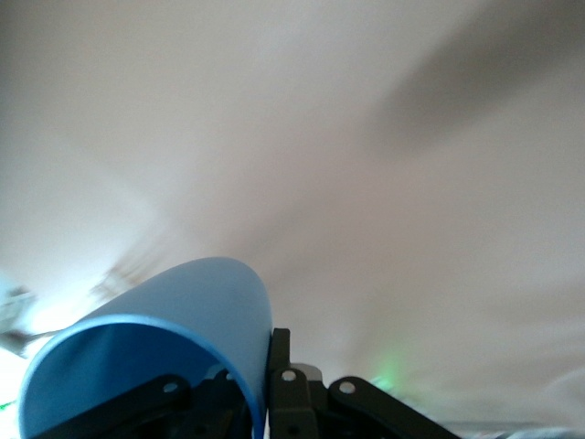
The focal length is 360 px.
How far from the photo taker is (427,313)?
0.572 m

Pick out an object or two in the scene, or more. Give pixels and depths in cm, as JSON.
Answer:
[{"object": "cup", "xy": [154, 338], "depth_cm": 17.8}]

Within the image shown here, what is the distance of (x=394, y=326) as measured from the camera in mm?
624

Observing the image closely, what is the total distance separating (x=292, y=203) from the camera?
514 millimetres

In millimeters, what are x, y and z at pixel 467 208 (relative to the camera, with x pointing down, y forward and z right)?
(-15, 427, 210)

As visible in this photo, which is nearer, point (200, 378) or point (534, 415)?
point (200, 378)

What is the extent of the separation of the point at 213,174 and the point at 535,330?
53.2 centimetres

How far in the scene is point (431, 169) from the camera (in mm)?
410

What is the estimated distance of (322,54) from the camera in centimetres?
36.8

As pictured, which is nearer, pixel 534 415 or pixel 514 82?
pixel 514 82

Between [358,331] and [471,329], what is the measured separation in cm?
19.6

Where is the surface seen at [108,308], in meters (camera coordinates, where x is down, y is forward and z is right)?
(0.027, 0.110, -0.058)

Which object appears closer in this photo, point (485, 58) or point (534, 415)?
point (485, 58)

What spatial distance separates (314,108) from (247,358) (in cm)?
34.4

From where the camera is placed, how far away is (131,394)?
107 millimetres

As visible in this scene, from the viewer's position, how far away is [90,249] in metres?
0.795

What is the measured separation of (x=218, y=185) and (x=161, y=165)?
98 millimetres

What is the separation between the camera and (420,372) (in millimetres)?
690
